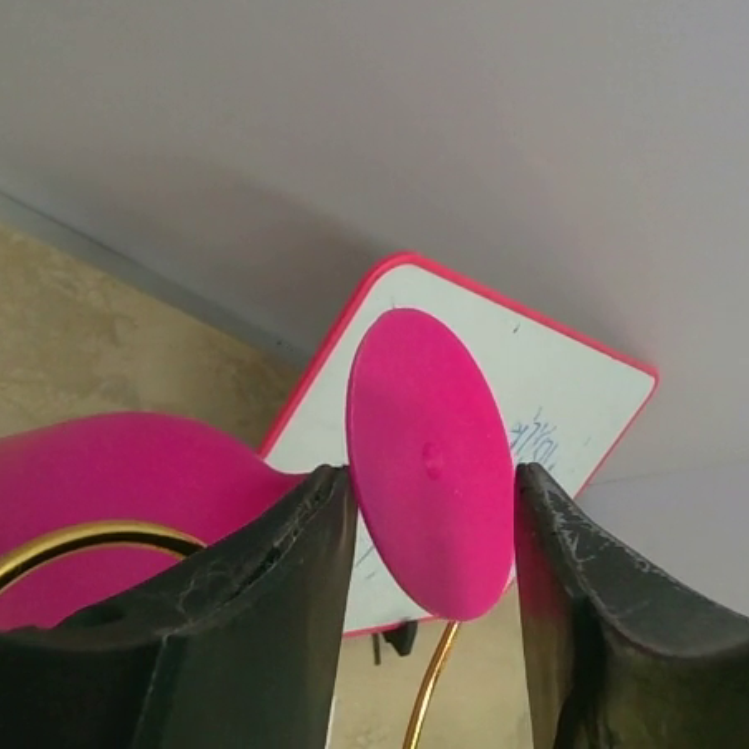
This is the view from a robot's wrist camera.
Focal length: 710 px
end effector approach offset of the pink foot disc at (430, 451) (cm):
1.3
